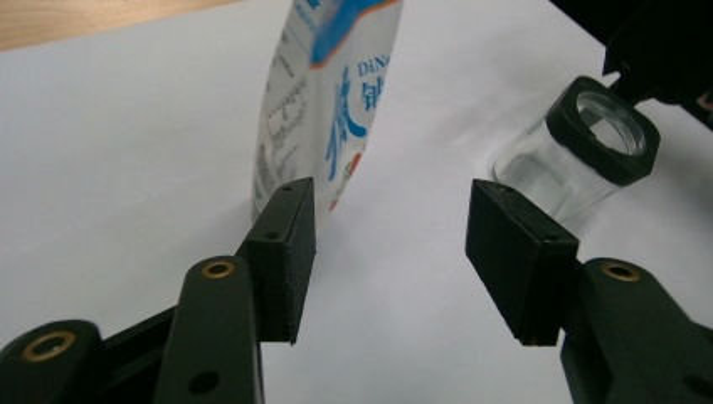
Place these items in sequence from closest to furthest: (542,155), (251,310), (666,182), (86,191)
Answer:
(251,310) < (86,191) < (542,155) < (666,182)

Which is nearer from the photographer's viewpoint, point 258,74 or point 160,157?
point 160,157

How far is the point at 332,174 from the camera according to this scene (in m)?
0.16

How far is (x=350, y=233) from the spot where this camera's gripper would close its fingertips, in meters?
0.13

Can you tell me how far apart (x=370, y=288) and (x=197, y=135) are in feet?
0.50

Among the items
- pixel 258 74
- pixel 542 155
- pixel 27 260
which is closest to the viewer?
pixel 27 260

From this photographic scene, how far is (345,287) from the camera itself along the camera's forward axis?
0.22 meters

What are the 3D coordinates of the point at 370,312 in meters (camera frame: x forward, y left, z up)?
(0.218, -0.008, -0.066)

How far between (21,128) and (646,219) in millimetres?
489

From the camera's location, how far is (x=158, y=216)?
209 mm

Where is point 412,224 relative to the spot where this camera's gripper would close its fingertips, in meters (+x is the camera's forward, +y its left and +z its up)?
(0.147, -0.030, -0.014)

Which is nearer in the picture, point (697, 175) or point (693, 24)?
point (693, 24)

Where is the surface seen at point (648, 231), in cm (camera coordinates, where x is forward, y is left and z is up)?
(33.3, -26.8, -2.7)

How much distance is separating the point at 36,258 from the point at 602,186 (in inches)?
13.26

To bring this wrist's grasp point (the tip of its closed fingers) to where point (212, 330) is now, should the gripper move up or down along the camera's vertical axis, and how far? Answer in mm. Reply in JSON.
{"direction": "down", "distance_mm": 18}

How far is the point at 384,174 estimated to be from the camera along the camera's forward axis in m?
0.27

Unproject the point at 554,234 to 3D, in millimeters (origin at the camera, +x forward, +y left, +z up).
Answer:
(77, -42, -7)

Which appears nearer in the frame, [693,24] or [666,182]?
[693,24]

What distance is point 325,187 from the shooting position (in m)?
0.16

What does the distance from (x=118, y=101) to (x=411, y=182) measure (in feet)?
0.68

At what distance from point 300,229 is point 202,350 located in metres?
0.04

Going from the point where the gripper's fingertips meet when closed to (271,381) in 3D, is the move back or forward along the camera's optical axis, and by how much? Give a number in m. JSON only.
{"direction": "forward", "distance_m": 0.072}

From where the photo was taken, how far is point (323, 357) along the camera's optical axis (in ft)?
0.65

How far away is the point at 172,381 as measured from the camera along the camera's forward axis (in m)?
0.05

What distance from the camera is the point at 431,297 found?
23.4cm

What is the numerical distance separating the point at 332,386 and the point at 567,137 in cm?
21.2

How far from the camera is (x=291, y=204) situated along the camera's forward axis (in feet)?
0.30
